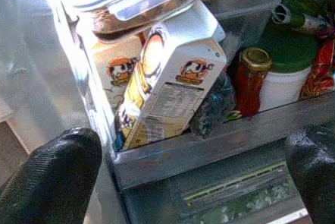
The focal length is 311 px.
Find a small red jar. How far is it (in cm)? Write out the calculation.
Position in the image: (251, 78)
Opposite edges: (245, 115), (257, 47)
Apparent span = √((257 - 245)² + (115 - 47)²) = 69 px
Actual span ≈ 9.5 cm
Depth = focal length × actual span / apparent span = 311 × 9.5 / 69 = 42.8 cm
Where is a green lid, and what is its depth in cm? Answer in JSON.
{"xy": [287, 51], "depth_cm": 41.0}
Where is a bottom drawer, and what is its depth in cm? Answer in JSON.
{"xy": [235, 204], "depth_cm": 48.1}
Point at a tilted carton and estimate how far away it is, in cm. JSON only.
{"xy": [164, 85], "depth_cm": 33.3}
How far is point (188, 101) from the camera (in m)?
0.364
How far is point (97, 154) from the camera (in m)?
0.104
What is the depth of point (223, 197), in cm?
48.4
